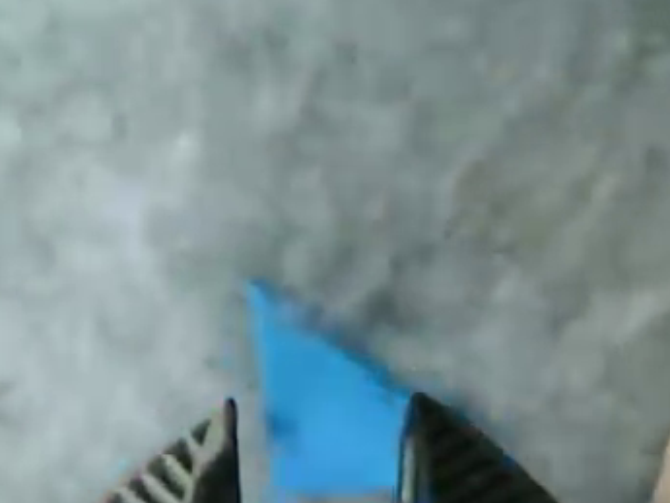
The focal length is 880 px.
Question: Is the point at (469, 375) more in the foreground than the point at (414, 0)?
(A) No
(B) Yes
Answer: A

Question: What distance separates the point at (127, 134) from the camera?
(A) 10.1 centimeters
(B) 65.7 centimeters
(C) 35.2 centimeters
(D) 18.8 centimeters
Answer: A

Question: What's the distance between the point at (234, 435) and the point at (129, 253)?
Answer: 2.8 centimeters

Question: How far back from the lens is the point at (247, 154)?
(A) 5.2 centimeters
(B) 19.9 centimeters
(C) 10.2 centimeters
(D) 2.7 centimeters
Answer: C

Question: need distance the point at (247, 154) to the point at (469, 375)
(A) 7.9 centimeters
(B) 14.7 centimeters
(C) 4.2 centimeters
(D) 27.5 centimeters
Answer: C

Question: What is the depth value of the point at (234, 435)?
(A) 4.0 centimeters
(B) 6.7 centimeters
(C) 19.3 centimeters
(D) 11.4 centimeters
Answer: D

